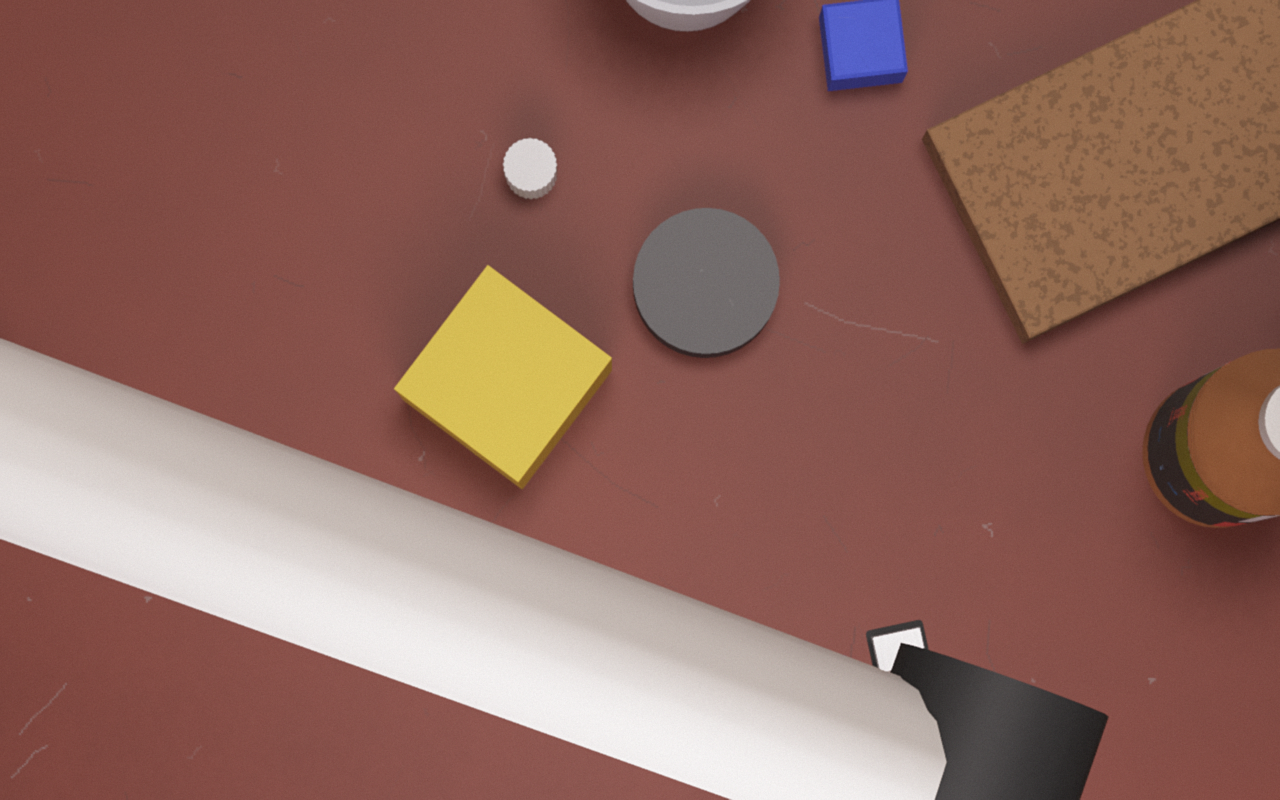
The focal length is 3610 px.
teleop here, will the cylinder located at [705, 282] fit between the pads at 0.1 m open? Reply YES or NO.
YES.
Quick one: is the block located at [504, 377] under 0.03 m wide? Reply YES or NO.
NO.
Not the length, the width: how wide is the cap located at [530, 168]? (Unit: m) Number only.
0.02
